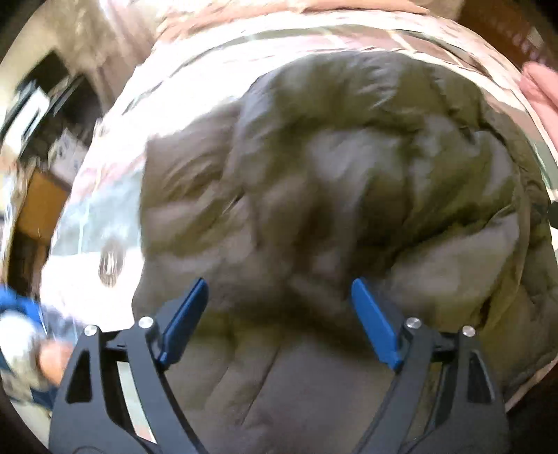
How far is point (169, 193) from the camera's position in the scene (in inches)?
8.26

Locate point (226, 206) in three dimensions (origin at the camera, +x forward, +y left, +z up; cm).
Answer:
(19.4, 4.9, 1.5)

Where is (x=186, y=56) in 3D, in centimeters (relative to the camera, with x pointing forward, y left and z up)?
(45.4, 27.6, 49.9)

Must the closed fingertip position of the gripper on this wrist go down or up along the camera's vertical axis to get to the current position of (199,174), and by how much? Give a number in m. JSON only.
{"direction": "up", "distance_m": 0.085}

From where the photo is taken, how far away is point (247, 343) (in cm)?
15.8

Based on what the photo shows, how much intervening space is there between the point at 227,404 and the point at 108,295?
0.753ft

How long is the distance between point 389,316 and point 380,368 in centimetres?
9.8

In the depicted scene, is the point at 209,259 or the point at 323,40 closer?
the point at 209,259

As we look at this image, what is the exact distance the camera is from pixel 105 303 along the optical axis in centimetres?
22.2

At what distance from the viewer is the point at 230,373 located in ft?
0.487

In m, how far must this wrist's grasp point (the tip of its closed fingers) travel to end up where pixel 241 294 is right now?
0.056

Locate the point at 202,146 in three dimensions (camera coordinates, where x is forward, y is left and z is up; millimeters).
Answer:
(217, 85, 84)

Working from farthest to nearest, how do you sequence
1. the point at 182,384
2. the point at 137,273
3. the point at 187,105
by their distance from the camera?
the point at 187,105 > the point at 137,273 > the point at 182,384

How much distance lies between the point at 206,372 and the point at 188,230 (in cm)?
13.3

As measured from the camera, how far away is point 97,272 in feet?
0.804

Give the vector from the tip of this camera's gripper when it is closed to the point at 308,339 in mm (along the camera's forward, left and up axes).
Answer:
(21, -24, -57)

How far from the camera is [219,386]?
0.143 metres

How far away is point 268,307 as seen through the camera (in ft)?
0.537

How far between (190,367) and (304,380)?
0.339 ft

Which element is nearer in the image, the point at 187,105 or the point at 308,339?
the point at 308,339

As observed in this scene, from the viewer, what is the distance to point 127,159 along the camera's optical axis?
0.303 m

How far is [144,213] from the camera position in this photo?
8.03 inches

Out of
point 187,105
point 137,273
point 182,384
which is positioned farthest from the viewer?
point 187,105

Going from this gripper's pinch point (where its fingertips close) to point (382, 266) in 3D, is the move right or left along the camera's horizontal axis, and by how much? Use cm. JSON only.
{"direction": "right", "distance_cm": 7.7}

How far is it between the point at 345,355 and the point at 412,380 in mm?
114

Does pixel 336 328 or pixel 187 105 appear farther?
pixel 187 105

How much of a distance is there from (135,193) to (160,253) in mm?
163
